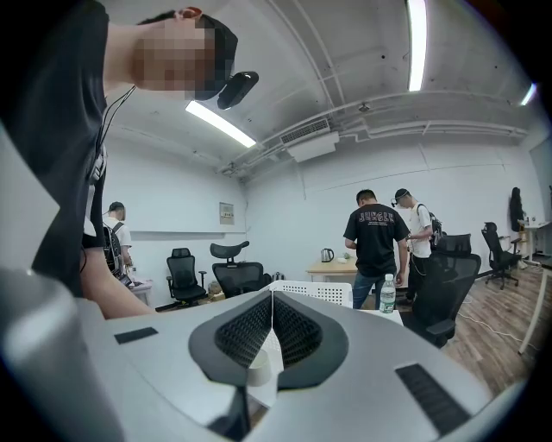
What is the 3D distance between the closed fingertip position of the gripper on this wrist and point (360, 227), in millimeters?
1173

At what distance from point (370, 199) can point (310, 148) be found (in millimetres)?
1774

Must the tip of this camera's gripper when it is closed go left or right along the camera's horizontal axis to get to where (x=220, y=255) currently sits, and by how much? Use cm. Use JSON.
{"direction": "left", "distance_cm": 44.5}

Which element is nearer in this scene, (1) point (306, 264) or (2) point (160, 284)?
(2) point (160, 284)

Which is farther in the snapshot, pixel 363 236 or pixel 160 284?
pixel 160 284

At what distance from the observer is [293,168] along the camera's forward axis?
305.6 cm

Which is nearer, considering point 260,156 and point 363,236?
point 363,236

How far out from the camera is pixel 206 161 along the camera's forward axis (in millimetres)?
2776

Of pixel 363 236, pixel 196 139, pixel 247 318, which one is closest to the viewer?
pixel 247 318

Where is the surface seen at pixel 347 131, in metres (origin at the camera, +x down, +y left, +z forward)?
(-1.688, -1.299, 1.838)

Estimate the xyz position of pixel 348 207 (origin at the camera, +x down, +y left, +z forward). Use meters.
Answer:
(-0.385, -1.473, 2.378)

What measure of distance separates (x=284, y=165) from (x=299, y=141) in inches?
41.60

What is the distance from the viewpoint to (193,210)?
256.8cm

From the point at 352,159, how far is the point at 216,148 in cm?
298.7

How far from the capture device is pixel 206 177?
9.421 feet

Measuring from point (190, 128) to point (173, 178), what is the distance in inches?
41.11

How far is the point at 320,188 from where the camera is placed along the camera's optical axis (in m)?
2.697

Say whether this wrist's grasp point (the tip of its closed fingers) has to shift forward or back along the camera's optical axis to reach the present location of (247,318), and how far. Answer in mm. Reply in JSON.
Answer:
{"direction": "back", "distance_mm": 28}

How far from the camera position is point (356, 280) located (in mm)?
1094

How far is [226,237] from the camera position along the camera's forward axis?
327.0cm

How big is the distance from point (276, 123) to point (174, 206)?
262.5 centimetres

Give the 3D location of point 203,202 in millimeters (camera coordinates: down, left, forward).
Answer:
(-565, 1616, 2768)

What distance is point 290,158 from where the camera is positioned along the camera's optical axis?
296.5cm

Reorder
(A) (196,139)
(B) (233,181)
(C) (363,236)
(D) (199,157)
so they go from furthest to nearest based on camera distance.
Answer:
(B) (233,181), (D) (199,157), (A) (196,139), (C) (363,236)

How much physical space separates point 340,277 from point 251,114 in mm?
3514

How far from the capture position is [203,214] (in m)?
2.750

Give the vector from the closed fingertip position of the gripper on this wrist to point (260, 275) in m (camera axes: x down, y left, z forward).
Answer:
(0.401, 0.120, 1.068)
